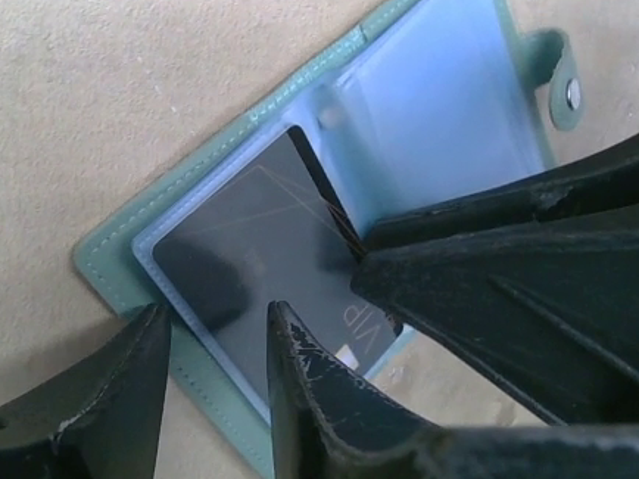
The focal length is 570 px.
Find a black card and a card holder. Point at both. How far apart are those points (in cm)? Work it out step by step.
Black card: pixel (273, 236), depth ≈ 16.3 cm
Card holder: pixel (390, 162), depth ≈ 18.2 cm
Gap across the image ≈ 4.4 cm
Depth gap = 18.2 - 16.3 = 1.9 cm
Distance = √(gap across the image² + depth gap²) = √(4.4² + 1.9²) = 4.8 cm
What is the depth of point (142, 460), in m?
0.101
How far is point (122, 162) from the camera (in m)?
0.141
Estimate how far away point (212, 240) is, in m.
0.153
